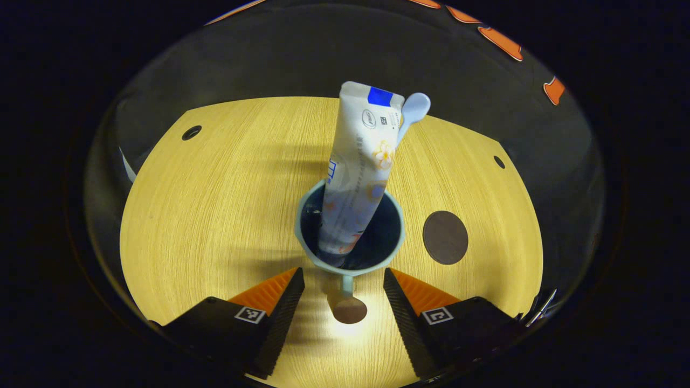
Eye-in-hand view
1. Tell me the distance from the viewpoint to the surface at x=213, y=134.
Somewhere near 28.2 cm.
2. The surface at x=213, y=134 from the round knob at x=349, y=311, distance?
Somewhere around 43.5 cm.
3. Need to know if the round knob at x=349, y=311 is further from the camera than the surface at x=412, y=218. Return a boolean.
False
